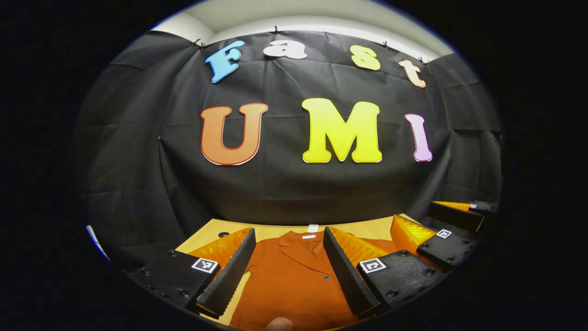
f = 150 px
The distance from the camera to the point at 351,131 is 56.5cm.
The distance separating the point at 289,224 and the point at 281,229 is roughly 5.1cm.
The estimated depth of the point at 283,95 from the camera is 57.0cm.
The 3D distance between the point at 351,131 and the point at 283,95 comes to 34.3cm.
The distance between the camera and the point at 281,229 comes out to 60.3cm.
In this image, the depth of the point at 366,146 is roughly 56.5cm.
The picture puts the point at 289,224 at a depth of 63.7cm.
